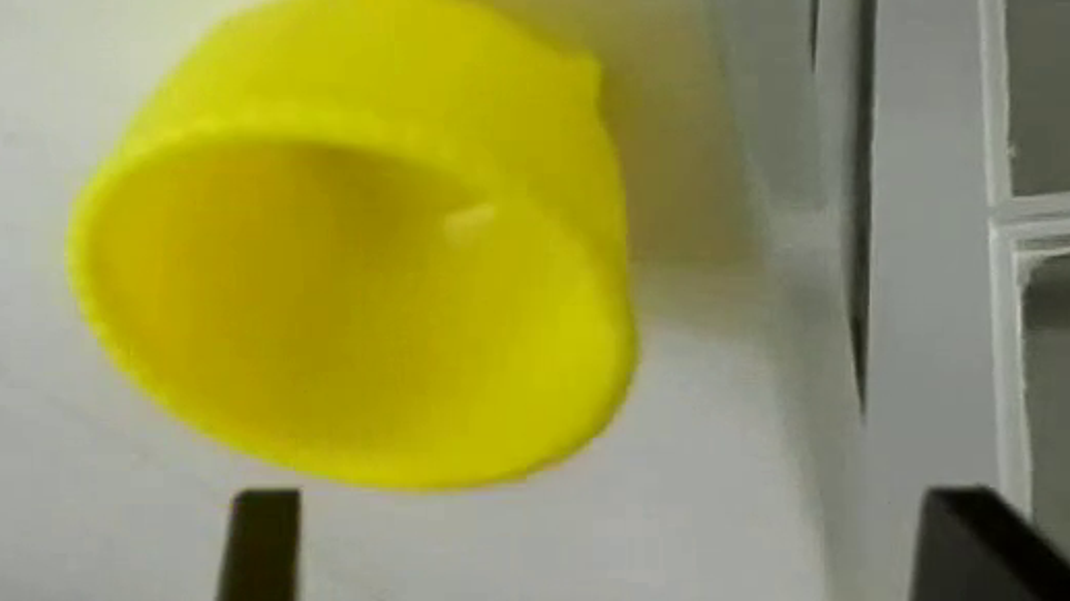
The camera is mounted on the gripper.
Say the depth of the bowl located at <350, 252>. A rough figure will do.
Approximately 18 cm.
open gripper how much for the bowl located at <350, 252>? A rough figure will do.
About 5 cm.
